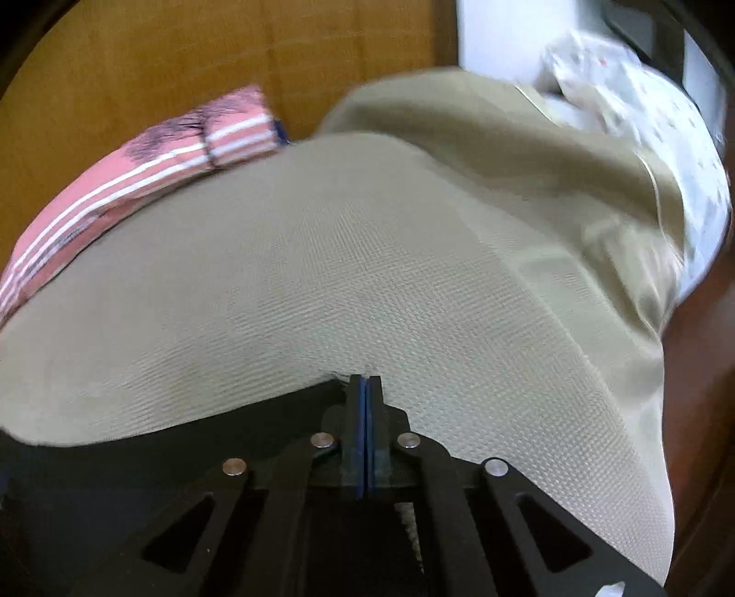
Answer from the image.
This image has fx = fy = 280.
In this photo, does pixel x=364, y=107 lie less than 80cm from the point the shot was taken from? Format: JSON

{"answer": true}

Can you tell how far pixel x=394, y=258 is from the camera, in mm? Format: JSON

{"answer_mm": 196}

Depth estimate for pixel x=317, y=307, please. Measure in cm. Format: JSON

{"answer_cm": 17.6}

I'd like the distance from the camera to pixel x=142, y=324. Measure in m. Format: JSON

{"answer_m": 0.179}

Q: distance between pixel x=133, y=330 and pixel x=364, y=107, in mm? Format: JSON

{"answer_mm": 409}

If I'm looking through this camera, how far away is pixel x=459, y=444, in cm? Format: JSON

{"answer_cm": 12.4}

